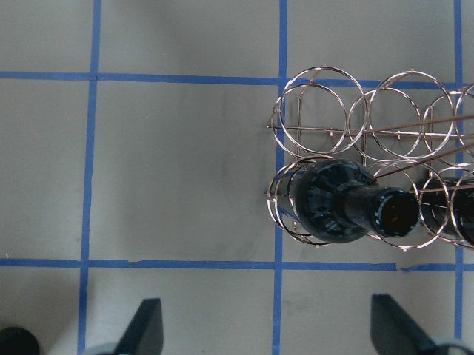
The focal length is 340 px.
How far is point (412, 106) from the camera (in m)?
0.449
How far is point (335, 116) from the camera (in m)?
0.446
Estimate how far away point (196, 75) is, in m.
0.441
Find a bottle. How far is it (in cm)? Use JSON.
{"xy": [333, 196], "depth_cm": 25.5}
